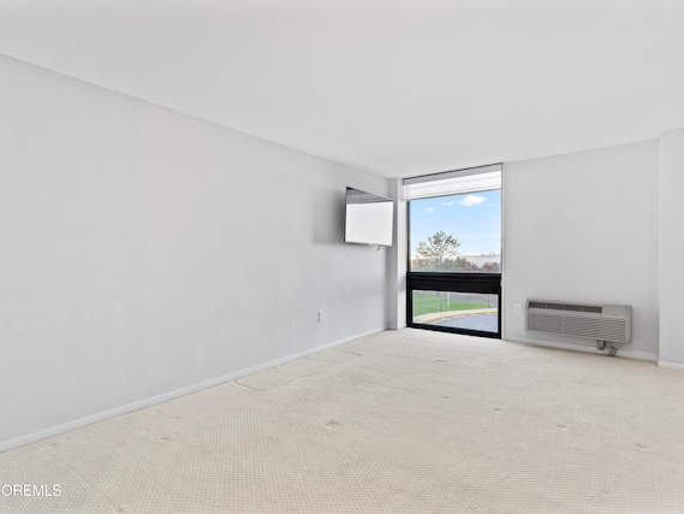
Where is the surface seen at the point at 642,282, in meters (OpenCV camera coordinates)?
(3.17, 0.27, 4.18)

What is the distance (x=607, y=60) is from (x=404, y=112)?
134 cm

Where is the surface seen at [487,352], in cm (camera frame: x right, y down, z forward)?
(165, 108, 444)

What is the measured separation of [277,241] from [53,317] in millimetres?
1992

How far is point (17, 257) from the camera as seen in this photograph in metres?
2.15

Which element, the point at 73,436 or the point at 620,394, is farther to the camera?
the point at 620,394

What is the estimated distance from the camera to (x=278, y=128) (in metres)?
3.44

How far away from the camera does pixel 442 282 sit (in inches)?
219

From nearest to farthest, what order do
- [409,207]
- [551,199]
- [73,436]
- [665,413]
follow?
[73,436], [665,413], [551,199], [409,207]

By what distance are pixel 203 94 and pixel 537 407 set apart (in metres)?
3.31

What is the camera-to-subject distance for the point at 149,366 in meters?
2.78

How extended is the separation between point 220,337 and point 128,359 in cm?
78

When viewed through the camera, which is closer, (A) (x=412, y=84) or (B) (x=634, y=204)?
(A) (x=412, y=84)

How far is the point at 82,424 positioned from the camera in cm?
241

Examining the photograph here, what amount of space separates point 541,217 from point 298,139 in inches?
123

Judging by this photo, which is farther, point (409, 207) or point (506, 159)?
point (409, 207)

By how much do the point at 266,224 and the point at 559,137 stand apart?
307 centimetres

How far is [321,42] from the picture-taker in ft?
6.95

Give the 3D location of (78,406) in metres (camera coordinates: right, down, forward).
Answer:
(-1.71, 0.97, 2.40)

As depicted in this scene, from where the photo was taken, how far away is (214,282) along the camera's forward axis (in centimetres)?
325

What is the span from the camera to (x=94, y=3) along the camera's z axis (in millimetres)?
1738

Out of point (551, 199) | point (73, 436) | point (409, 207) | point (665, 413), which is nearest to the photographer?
point (73, 436)

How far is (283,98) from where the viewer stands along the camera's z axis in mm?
2829
